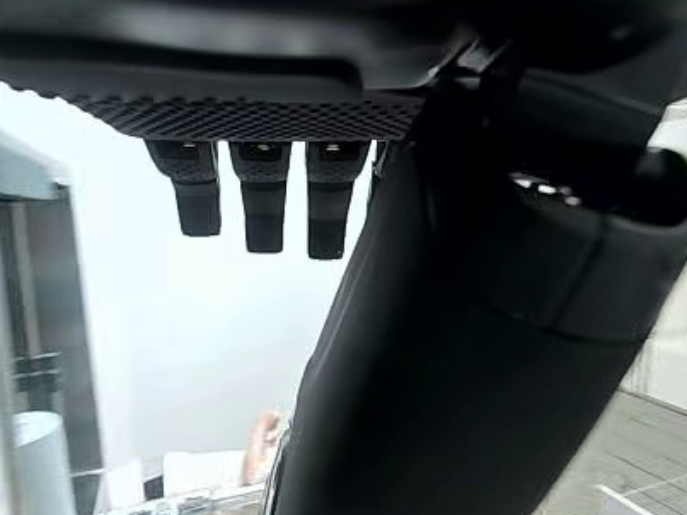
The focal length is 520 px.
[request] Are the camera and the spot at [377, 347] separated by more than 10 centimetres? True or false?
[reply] False.
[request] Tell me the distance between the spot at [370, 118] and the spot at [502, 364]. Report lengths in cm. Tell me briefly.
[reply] Just about 4.1 centimetres.
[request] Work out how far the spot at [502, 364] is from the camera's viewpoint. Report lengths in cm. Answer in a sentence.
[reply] It's 7.0 centimetres away.
